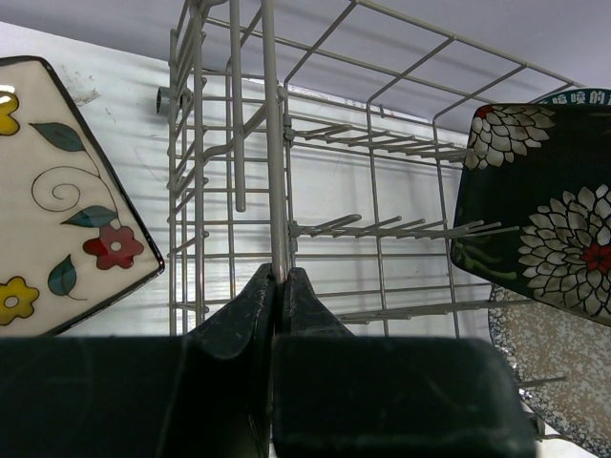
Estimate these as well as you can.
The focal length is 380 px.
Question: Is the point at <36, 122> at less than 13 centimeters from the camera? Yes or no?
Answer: no

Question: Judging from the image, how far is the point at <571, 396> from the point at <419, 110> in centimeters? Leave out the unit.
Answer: 39.2

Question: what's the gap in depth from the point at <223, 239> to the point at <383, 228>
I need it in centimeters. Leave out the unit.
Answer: 9.7

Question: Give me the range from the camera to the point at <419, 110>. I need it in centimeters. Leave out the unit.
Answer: 51.7

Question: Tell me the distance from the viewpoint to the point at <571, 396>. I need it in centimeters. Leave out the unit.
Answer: 41.4

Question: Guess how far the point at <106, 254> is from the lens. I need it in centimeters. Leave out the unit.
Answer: 30.8

